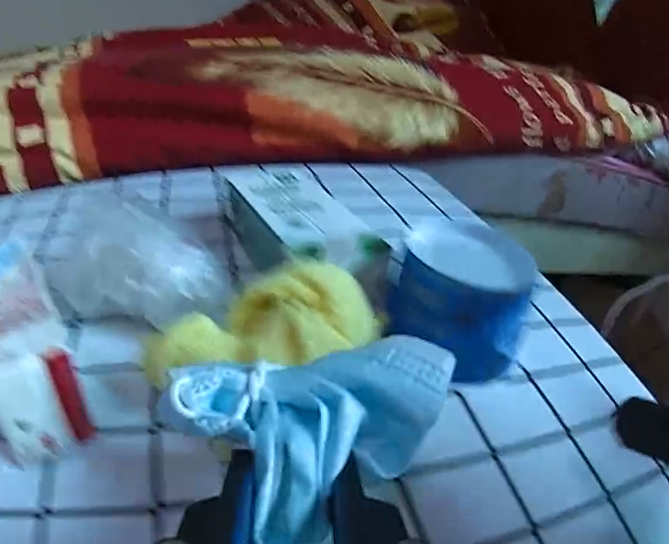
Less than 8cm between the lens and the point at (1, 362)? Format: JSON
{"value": false}
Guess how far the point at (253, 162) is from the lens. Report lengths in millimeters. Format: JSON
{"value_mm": 444}
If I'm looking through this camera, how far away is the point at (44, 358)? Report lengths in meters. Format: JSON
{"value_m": 0.128}
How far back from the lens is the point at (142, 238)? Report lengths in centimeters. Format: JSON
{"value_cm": 19.8}
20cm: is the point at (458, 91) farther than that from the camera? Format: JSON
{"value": true}
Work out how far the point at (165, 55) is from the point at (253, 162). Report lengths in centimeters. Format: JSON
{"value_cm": 19.4}
